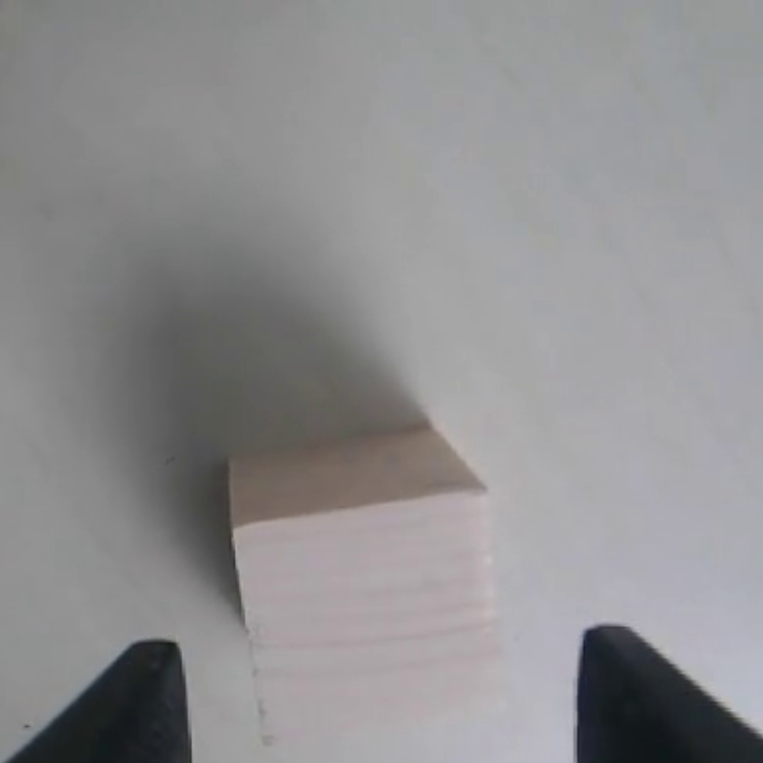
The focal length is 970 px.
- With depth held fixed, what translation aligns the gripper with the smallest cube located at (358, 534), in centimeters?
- 0.2 cm left, 0.8 cm up
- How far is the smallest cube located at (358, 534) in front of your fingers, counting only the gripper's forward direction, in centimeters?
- 3.1 cm
